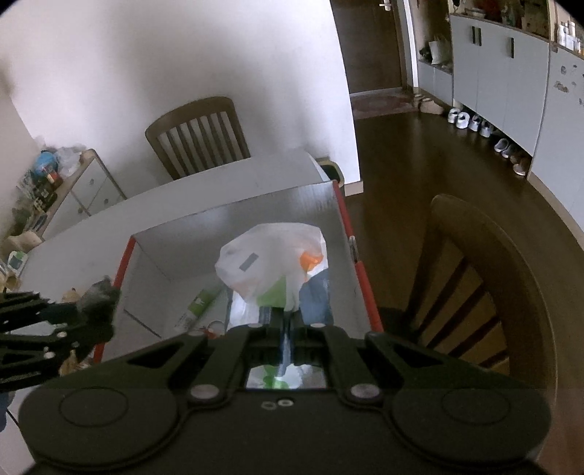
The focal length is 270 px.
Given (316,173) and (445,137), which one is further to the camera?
(445,137)

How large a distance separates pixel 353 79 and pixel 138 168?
232.1cm

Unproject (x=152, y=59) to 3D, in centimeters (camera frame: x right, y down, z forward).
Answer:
(-58.2, -82.3, 85.3)

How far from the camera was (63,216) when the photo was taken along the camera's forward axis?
853 mm

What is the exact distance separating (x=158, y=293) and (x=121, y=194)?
127.1 centimetres

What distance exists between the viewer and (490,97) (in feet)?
4.326

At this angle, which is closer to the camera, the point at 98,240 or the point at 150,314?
the point at 150,314

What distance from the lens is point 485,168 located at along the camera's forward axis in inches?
57.24

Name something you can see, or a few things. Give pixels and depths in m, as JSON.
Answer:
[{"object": "box", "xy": [234, 227], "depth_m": 0.337}, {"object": "green-and-white tube", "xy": [199, 307], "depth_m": 0.346}, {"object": "white plastic pouch", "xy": [272, 256], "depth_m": 0.144}, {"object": "low cabinet", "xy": [73, 190], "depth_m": 0.933}]

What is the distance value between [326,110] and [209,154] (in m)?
0.601

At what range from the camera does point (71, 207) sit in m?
0.911

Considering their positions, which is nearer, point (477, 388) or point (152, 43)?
point (477, 388)

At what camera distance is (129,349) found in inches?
10.72

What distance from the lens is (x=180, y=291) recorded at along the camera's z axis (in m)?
0.389

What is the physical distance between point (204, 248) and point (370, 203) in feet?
4.267

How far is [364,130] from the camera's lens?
80.57 inches

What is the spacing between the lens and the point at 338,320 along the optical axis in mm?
301

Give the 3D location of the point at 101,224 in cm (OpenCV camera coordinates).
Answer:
(-50.7, -7.0, 61.6)
